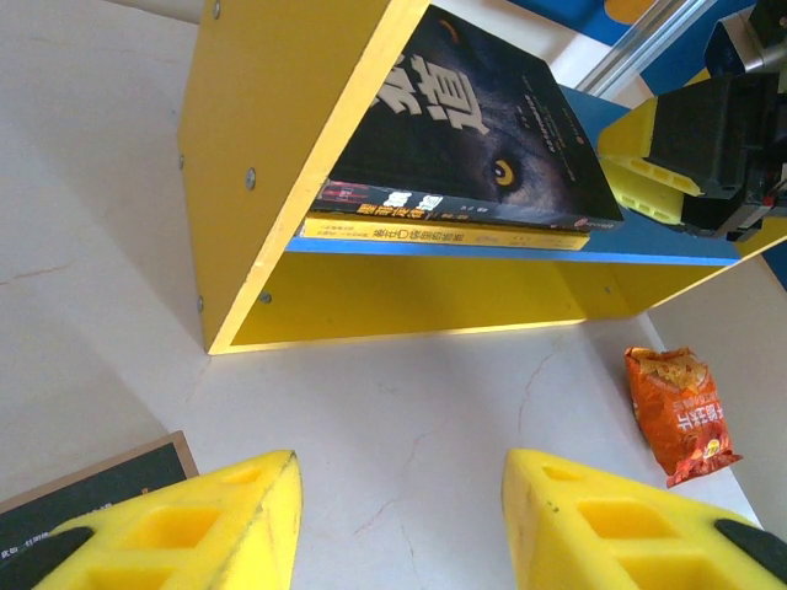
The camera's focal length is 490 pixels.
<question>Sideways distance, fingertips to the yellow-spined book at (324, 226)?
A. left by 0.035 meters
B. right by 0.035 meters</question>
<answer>A.</answer>
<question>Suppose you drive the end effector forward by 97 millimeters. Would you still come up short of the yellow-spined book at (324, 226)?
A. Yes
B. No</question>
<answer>A.</answer>
